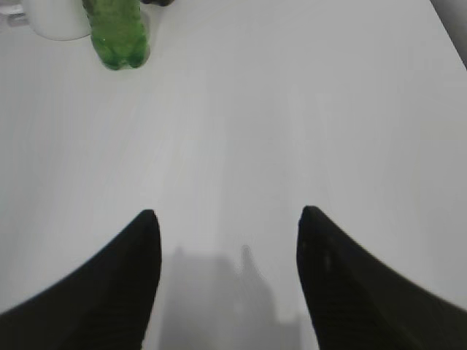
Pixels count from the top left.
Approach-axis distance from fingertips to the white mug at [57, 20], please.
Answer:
Roughly 32.4 centimetres ahead of the tips.
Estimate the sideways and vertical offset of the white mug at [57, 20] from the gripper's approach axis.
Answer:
It's 18.2 centimetres left and 5.1 centimetres up in the gripper's frame.
